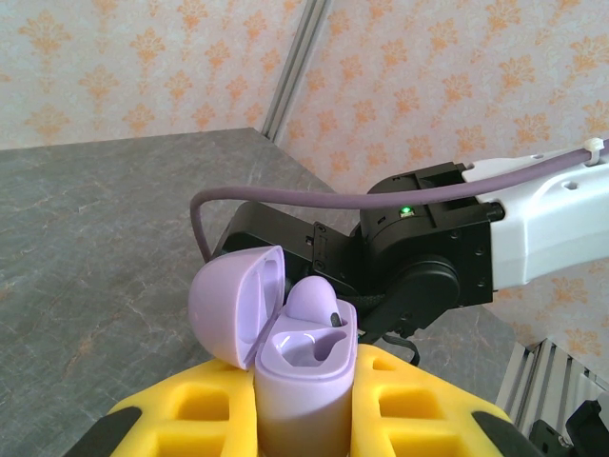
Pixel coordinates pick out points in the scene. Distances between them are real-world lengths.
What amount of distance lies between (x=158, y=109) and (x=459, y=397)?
0.720 m

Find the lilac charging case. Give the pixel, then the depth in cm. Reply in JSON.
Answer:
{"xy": [304, 409], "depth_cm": 6.8}

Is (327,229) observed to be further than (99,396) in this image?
No

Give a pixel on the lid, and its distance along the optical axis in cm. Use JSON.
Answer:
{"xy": [233, 300], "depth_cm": 6.9}

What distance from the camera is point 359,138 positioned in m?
0.809

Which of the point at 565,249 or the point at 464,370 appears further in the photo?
the point at 464,370

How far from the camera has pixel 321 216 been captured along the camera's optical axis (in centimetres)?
70.4

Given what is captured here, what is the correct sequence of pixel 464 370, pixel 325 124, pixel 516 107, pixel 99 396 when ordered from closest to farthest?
1. pixel 99 396
2. pixel 464 370
3. pixel 516 107
4. pixel 325 124

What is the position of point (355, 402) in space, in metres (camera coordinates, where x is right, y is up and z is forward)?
(0.010, -0.030, 0.065)

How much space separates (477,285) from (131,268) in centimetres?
38.8

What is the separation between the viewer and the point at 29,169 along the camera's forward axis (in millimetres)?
509

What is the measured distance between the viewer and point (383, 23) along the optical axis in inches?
28.17

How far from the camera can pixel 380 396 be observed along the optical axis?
0.069 meters

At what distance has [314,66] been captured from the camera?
0.833m

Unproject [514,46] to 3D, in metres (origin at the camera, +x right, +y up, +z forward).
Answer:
(0.346, 0.296, 0.599)

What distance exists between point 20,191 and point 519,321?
82.9 centimetres

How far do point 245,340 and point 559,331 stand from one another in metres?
0.767

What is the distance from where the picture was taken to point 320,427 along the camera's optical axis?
69 mm

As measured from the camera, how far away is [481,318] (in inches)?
25.43
